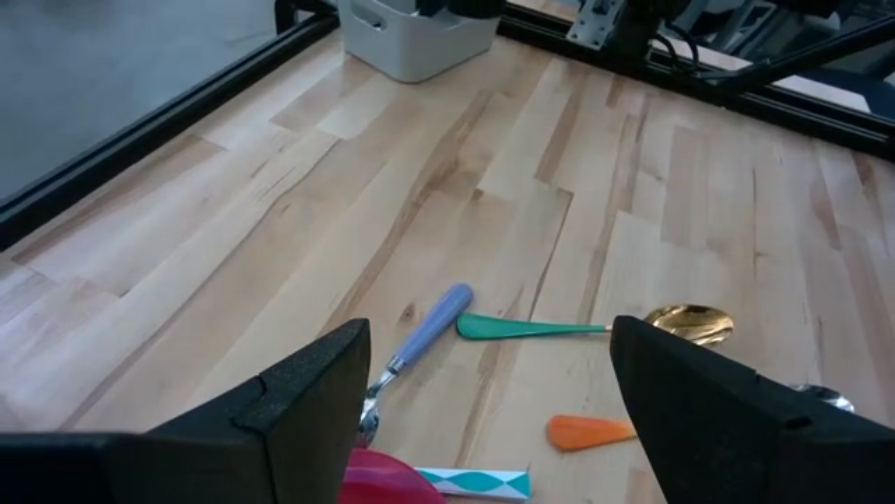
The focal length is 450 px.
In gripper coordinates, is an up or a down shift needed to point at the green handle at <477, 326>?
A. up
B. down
B
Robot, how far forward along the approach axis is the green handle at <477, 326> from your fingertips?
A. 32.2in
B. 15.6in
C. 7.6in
C
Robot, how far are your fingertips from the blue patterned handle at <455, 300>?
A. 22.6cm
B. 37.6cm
A
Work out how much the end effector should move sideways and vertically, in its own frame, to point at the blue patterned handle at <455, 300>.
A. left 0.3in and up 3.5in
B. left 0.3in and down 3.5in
B
